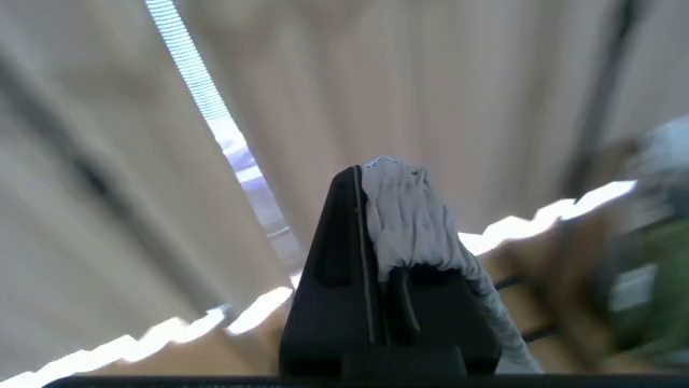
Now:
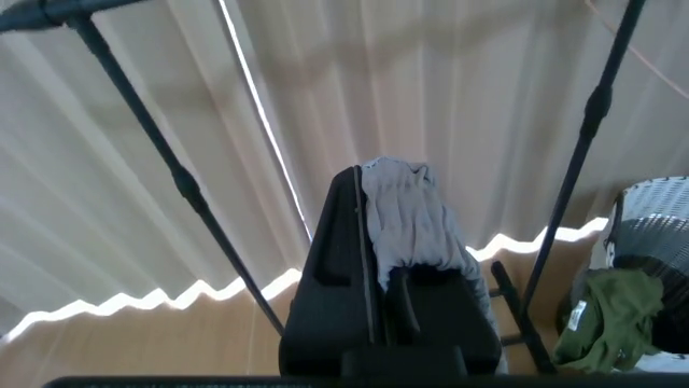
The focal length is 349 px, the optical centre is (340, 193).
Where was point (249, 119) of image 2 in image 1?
[189, 105]
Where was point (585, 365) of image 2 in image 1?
[656, 349]
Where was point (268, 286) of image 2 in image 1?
[247, 317]
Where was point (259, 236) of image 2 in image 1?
[227, 258]
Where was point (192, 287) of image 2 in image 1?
[156, 333]
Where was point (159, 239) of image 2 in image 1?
[105, 280]
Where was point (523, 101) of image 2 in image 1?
[513, 50]
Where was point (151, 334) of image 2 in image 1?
out of view
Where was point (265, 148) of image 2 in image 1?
[216, 142]
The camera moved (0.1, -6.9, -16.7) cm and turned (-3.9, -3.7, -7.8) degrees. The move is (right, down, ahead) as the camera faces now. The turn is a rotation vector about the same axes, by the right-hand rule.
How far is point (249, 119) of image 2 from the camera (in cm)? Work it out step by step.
In image 1: (189, 105)
Lens distortion: small
Corrected for the turn = (189, 105) rotated by (3.9, 3.7, 7.8) degrees = (227, 64)
Parallax in y = 64 − 119 = -55 px
Pixels from centre = 64 − 193 = -129 px
Depth = (focal length × move down − pixels from centre × move ahead) / parallax = (349 × (-6.9) − (-129) × (-16.7)) / (-55) = (-2408.1 − 2154.3) / (-55) = -4562.4 / (-55) = 83.0 cm
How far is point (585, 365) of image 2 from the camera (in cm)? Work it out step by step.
In image 1: (656, 349)
Lens distortion: too large to triangulate
Depth ≈ 68.7 cm
